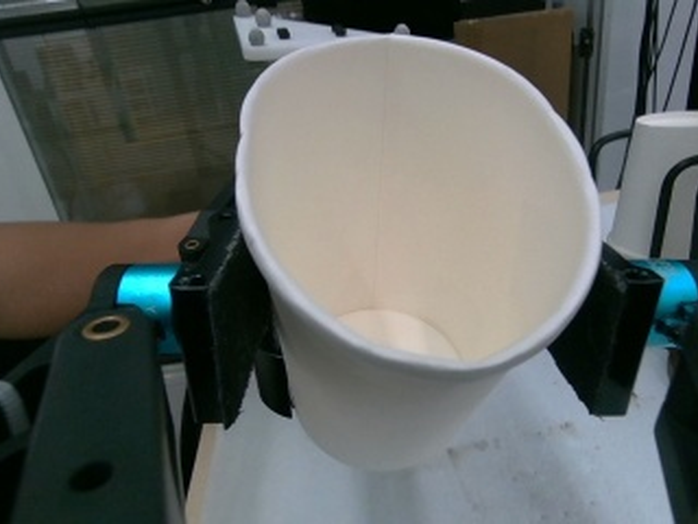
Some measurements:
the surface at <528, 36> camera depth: 192 cm
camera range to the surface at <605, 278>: 8 cm
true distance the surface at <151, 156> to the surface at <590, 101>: 189 cm
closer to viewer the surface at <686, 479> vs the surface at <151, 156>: the surface at <686, 479>
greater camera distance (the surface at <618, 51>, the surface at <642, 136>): the surface at <618, 51>
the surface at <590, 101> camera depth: 203 cm
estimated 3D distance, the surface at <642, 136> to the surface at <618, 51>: 196 cm
